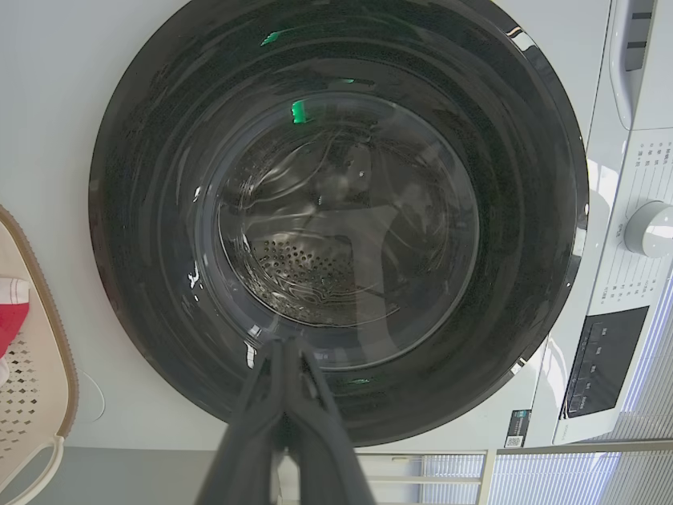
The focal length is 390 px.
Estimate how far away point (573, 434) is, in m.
0.474
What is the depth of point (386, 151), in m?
0.371
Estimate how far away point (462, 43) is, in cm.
27.5
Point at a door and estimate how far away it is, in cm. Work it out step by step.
Location: (144, 201)
Edge pixels: (90, 223), (576, 223)
Size in the image = 576 - 90 = 486 px
Physical size ≈ 42.3 cm
Distance = focal length * physical size / size in the image = 390 * 42.3 / 486 = 33.9 cm
